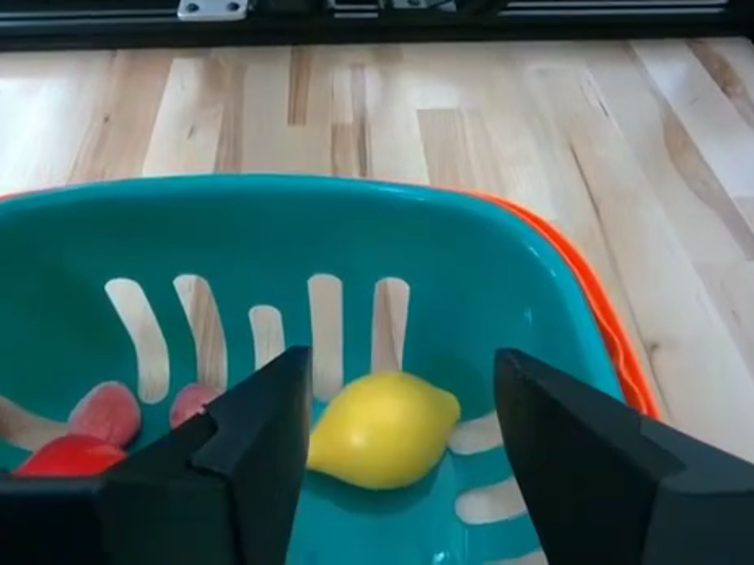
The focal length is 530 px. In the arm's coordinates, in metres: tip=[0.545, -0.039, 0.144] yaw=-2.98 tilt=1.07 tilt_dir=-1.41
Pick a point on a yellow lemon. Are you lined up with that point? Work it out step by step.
Yellow lemon: pixel (381, 430)
Where the gripper would land if it went straight down: (381, 538)
Offset right in the picture ≈ -0.001 m
Offset up in the picture ≈ 0.025 m
Picture right, in the arm's axes = (cos(yaw), sin(yaw)) = (cos(-2.98), sin(-2.98)) = (-0.987, -0.161)
Picture up, in the arm's axes = (-sin(yaw), cos(yaw)) = (0.161, -0.987)
Move = offset right × picture right + offset up × picture up = -0.001 × (-0.987, -0.161) + 0.025 × (0.161, -0.987) = (0.005, -0.025) m
Goal = tip + move = (0.545, -0.039) + (0.005, -0.025) = (0.550, -0.064) m
Distance to move = √(0.005² + (-0.025)²) = 0.025 m
Lined up (within 0.02 m)? 0.025 ≥ 0.02, so no
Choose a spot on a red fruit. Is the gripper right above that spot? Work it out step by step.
Red fruit: pixel (75, 456)
Where the gripper would land if it went straight down: (381, 538)
Offset right in the picture ≈ -0.103 m
Offset up in the picture ≈ 0.012 m
Picture right, in the arm's axes = (cos(yaw), sin(yaw)) = (cos(-2.98), sin(-2.98)) = (-0.987, -0.161)
Picture up, in the arm's axes = (-sin(yaw), cos(yaw)) = (0.161, -0.987)
Move = offset right × picture right + offset up × picture up = -0.103 × (-0.987, -0.161) + 0.012 × (0.161, -0.987) = (0.104, 0.005) m
Goal = tip + move = (0.545, -0.039) + (0.104, 0.005) = (0.649, -0.034) m
Distance to move = √(0.104² + 0.005²) = 0.104 m
Lined up (within 0.02 m)? 0.104 ≥ 0.02, so no
